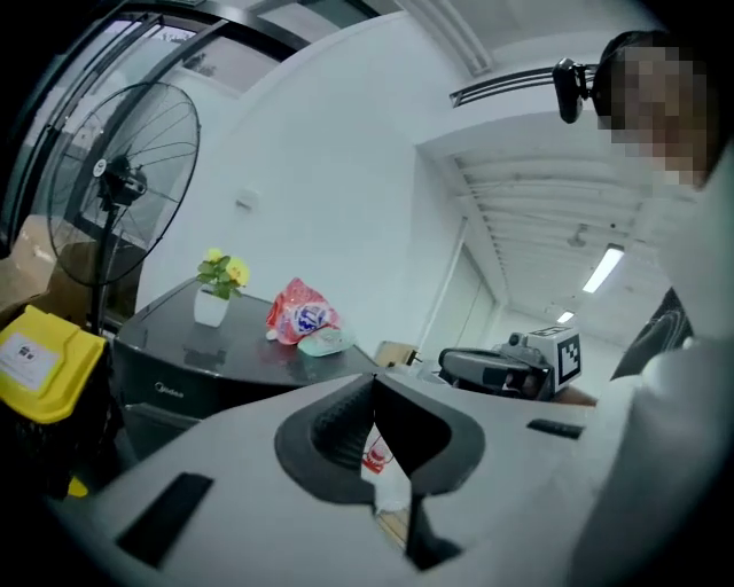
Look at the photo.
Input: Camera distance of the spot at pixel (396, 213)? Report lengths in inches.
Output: 51.4 in.
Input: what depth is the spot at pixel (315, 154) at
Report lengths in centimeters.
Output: 84.1 cm.
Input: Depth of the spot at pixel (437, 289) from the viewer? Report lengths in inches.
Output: 78.4 in.
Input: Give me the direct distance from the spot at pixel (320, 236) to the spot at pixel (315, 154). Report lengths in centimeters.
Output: 50.6 cm.
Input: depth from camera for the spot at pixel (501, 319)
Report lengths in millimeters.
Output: 4523 mm.
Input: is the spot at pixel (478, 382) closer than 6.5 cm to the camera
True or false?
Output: False.
